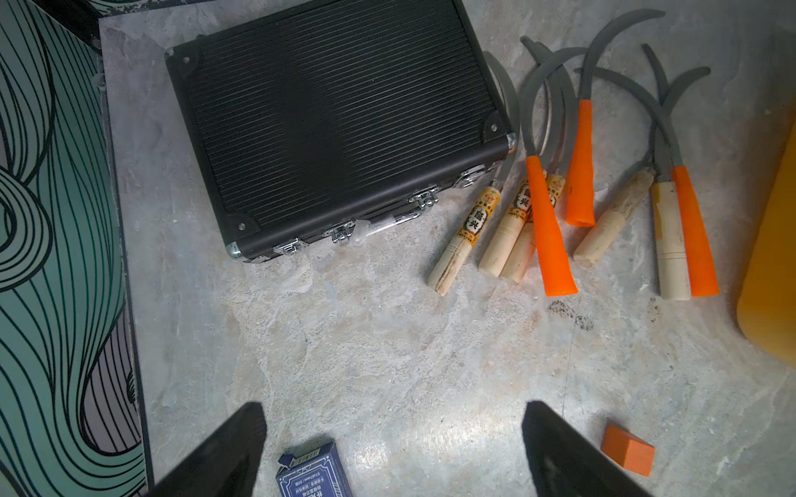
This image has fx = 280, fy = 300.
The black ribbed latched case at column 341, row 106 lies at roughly 10.6 inches from the camera.
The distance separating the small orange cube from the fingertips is 13.4 inches.
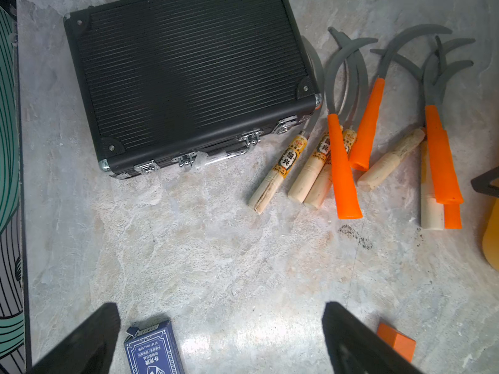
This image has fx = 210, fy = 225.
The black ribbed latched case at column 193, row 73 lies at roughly 10.6 inches from the camera.
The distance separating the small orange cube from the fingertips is 13.2 inches.
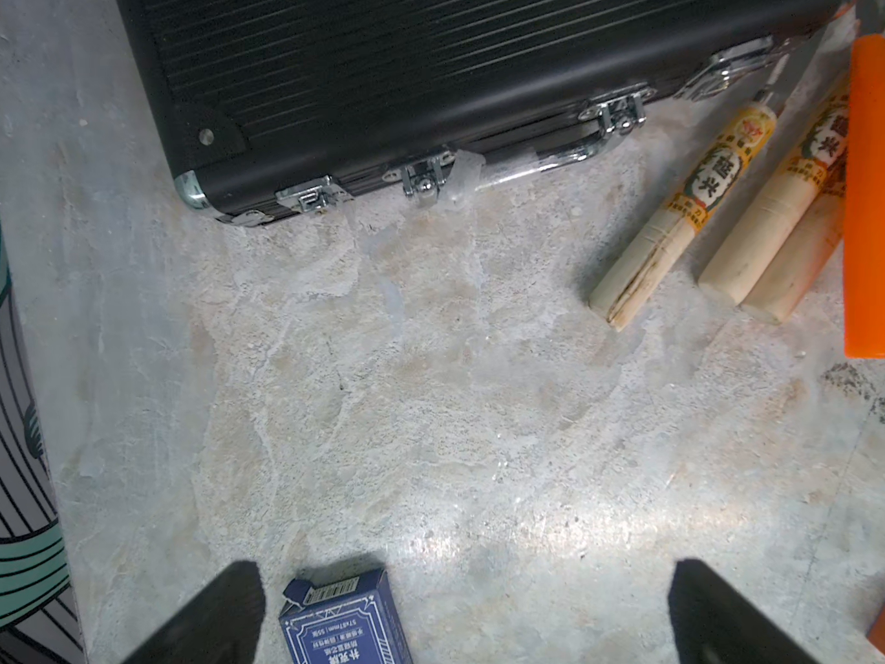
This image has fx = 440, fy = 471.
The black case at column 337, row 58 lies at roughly 6.9 inches from the camera.
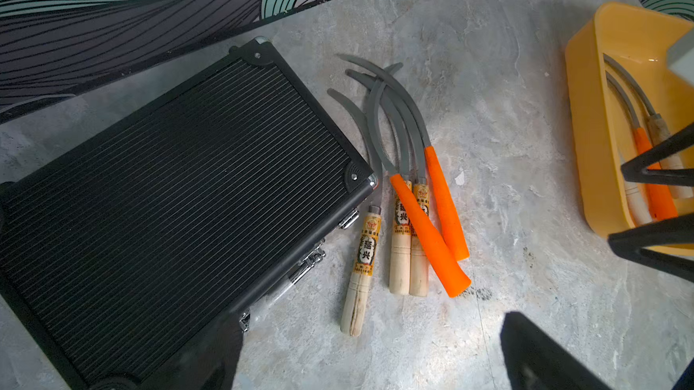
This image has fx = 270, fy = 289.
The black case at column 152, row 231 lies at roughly 9.3 inches from the camera.
